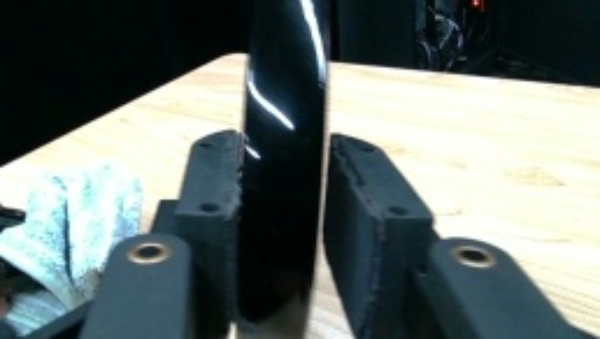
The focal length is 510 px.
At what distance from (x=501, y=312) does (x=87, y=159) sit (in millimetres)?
517

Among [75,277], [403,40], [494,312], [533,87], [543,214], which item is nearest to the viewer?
[494,312]

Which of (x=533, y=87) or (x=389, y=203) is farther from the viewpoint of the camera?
(x=533, y=87)

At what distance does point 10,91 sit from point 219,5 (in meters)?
0.561

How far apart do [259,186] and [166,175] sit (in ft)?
1.311

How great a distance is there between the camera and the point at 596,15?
1.511m

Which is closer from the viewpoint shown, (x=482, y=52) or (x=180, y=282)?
(x=180, y=282)

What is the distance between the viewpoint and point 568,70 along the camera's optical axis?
167.1 cm

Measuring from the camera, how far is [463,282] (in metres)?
0.070

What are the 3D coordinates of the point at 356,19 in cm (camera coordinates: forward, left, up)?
(126.5, -13.7, 37.1)

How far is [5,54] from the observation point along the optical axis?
952mm

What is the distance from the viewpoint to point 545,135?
438 mm

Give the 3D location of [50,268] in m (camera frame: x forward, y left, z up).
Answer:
(0.259, 0.135, -0.054)

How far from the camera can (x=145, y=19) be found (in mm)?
1188

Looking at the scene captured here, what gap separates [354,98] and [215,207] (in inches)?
19.16

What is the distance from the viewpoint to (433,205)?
376 mm

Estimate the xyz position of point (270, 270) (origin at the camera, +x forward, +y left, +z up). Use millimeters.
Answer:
(87, 5, -17)

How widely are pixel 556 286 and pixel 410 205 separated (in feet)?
0.835

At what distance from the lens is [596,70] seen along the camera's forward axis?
5.166 ft

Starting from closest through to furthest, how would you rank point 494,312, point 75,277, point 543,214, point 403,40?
point 494,312
point 75,277
point 543,214
point 403,40

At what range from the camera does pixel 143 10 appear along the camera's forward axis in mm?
1178

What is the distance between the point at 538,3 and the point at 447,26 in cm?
30.4

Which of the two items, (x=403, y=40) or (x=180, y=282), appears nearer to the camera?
(x=180, y=282)
